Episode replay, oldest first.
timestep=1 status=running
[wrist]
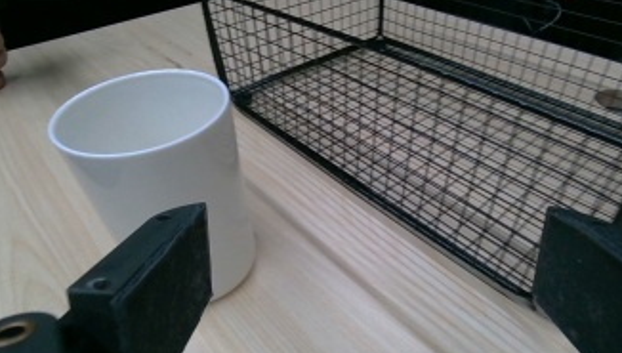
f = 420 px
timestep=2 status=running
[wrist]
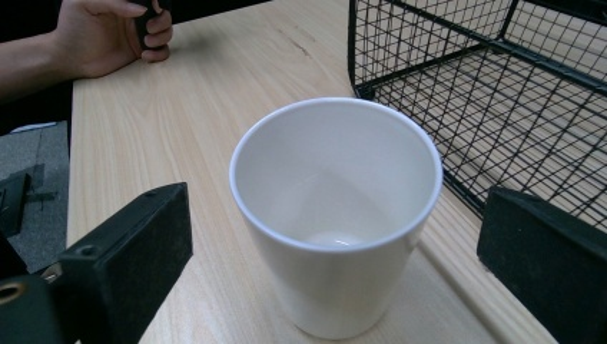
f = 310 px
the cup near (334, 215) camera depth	0.179 m
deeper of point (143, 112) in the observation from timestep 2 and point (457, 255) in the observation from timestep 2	point (143, 112) in the observation from timestep 2
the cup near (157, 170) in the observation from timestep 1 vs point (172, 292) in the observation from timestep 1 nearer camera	point (172, 292) in the observation from timestep 1
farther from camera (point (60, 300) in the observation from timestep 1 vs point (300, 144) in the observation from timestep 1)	point (300, 144) in the observation from timestep 1
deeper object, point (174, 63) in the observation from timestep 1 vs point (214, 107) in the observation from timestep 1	point (174, 63) in the observation from timestep 1
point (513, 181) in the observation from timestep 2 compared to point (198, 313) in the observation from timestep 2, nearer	point (198, 313) in the observation from timestep 2
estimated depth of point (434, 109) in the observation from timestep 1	0.361 m
